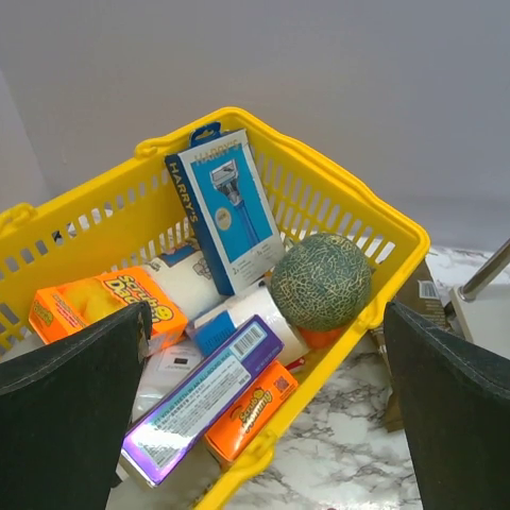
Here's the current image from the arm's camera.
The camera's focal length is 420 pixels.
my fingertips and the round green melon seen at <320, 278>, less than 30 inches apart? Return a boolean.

true

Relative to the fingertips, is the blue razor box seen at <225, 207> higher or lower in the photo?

higher

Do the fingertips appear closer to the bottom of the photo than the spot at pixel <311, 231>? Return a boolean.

true

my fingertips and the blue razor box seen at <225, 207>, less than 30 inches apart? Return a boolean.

true

